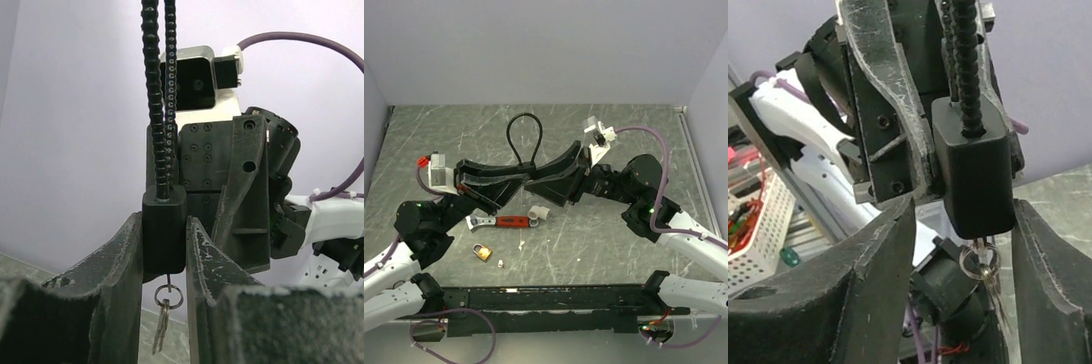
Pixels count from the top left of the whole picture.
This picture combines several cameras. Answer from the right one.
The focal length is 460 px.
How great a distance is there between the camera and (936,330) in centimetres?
60.1

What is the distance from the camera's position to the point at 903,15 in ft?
0.671

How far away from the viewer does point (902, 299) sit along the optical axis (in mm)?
130

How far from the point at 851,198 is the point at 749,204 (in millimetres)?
605

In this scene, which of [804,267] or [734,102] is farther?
[734,102]

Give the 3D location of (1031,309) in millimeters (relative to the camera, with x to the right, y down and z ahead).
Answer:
(23, 24, 86)

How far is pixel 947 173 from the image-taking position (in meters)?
0.119

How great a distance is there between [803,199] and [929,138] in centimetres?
72.9

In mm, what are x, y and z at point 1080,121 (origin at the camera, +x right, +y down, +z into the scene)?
(292, -103, 743)

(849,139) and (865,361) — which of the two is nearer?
(865,361)

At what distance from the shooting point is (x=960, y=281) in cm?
52.8

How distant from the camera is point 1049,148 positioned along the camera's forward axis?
778 millimetres

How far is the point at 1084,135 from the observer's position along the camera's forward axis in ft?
2.486

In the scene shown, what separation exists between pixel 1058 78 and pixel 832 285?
692mm

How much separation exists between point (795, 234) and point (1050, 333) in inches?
38.59

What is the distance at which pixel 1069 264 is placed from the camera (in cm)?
8.7

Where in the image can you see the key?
(988,279)

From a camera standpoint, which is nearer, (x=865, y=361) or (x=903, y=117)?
(x=865, y=361)
